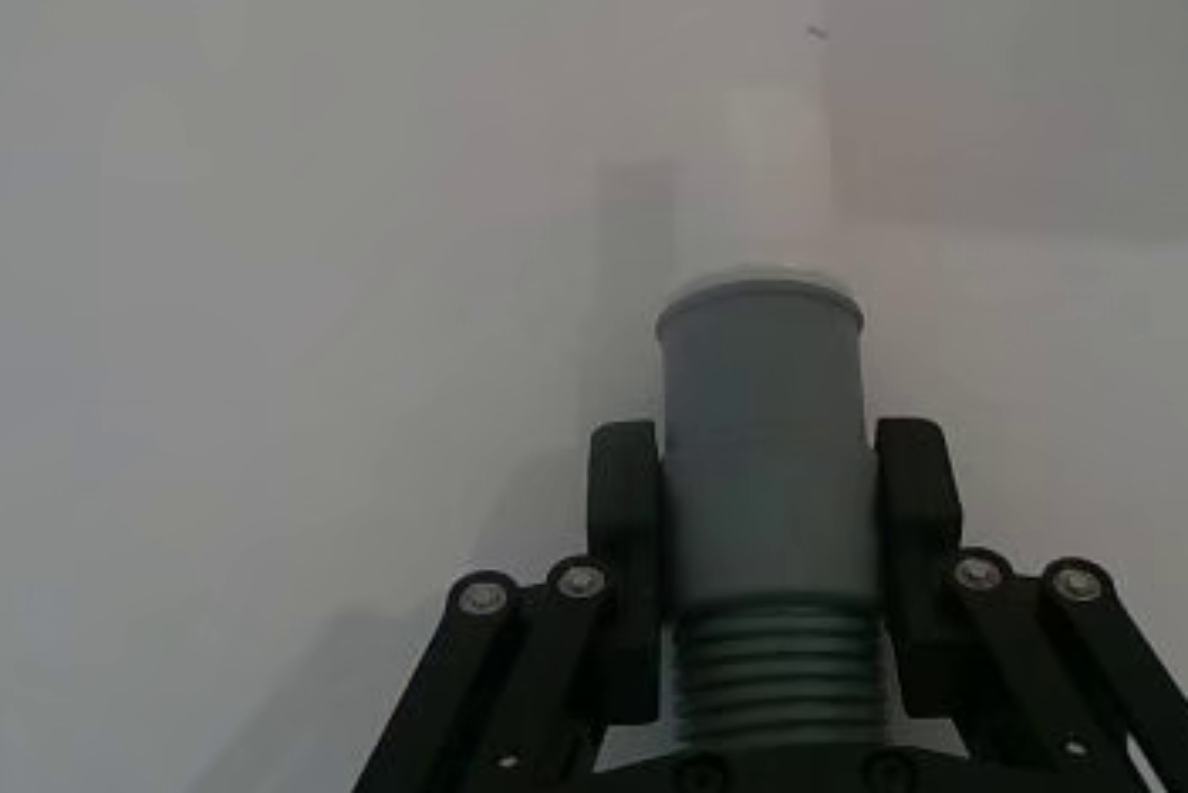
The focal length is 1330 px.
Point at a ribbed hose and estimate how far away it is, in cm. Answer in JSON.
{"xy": [771, 676], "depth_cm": 14.6}
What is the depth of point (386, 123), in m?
0.20
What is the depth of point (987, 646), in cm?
13.9
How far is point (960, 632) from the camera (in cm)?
14.5
